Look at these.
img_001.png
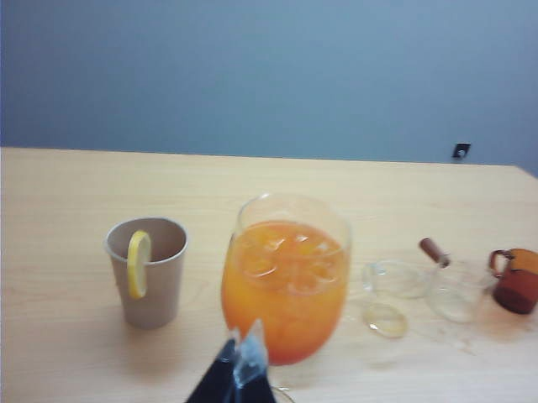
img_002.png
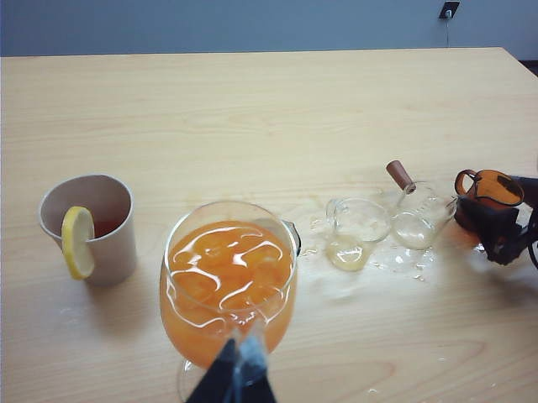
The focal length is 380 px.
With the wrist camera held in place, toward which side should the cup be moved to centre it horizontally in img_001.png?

Right

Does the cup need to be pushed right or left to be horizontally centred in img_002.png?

Left

